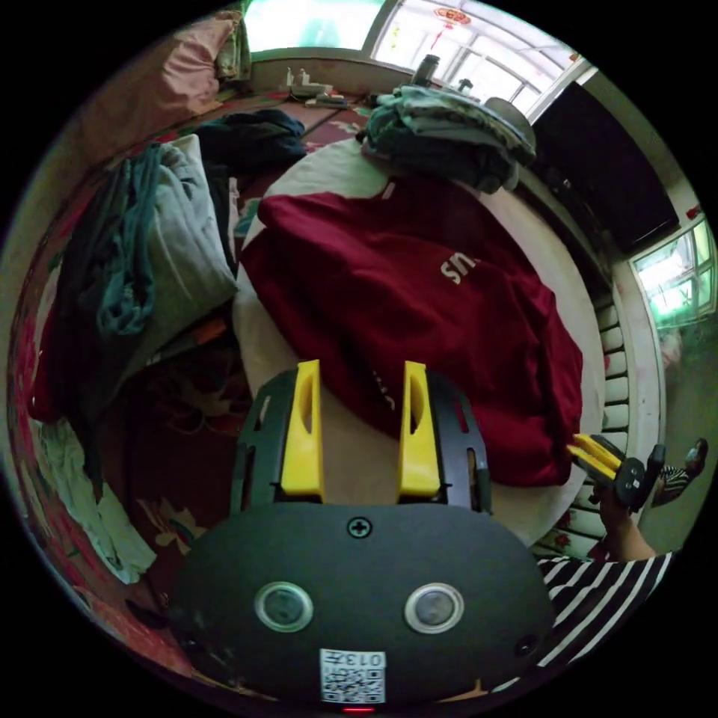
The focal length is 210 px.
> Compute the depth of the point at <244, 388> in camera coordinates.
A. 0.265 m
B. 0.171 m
A
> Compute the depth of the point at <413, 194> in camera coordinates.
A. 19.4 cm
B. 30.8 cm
B
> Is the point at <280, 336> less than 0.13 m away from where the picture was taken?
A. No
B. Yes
A
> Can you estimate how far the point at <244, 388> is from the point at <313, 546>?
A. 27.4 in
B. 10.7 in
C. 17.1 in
B
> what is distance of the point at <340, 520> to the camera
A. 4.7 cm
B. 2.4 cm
A
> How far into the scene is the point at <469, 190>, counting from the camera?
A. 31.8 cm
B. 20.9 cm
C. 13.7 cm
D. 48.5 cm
A
